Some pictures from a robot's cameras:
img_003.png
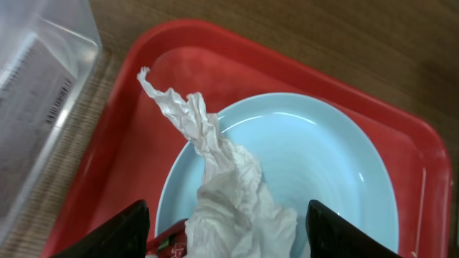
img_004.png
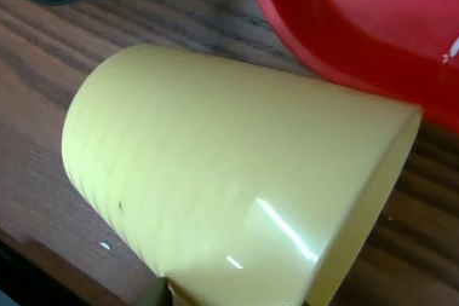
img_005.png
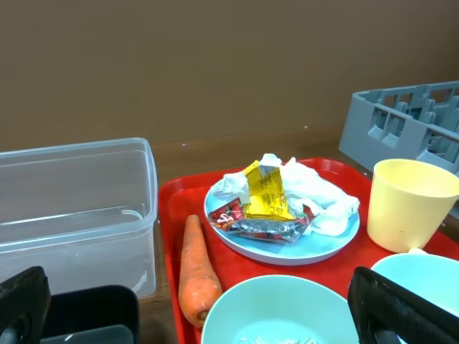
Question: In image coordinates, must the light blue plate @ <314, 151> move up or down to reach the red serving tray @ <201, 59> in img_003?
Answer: Up

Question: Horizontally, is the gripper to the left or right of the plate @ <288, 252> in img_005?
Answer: Left

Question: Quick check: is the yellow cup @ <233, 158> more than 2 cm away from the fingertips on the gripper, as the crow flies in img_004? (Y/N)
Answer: Y

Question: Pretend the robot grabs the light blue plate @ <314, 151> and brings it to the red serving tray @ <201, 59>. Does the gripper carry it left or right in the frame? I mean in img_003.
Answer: Left

